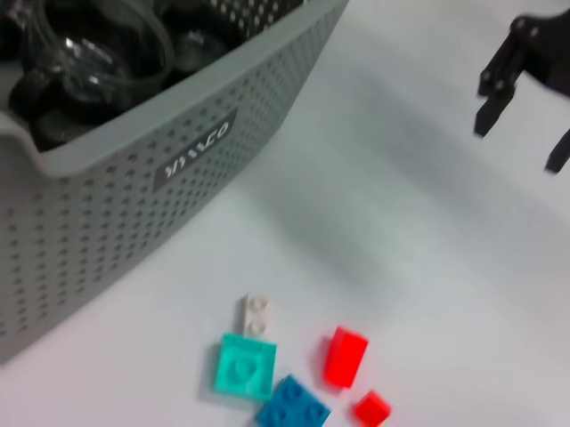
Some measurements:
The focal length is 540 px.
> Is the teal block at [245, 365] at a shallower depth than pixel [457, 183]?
yep
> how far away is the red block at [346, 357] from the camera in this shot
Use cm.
32.2cm
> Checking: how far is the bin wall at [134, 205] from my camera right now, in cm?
24.2cm
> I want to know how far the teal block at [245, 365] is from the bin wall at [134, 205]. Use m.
0.120m
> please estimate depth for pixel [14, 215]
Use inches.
6.8in
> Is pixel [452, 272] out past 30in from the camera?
nope
